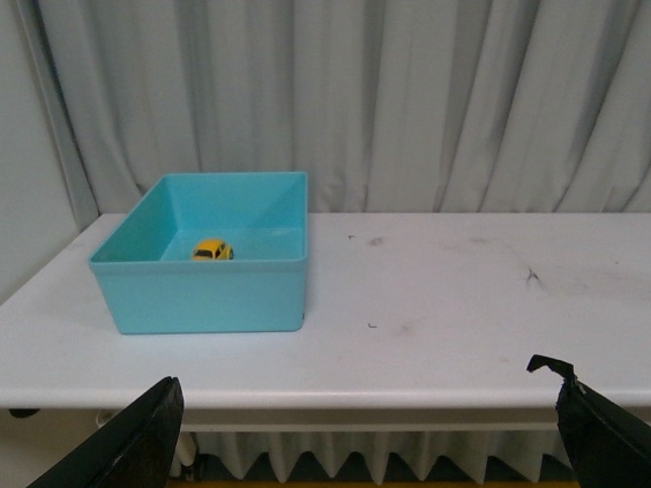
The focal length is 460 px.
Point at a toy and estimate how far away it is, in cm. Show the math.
Location: (212, 248)
Edges: (192, 249), (230, 248)
Size in the image = √((230 − 192)² + (249 − 248)²) = 38 px
Physical size ≈ 5.3 cm
Depth = focal length × physical size ÷ size in the image = 460 × 5.3 ÷ 38 = 64.2 cm
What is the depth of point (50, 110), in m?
0.677
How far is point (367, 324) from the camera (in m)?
0.554
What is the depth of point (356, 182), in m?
0.759
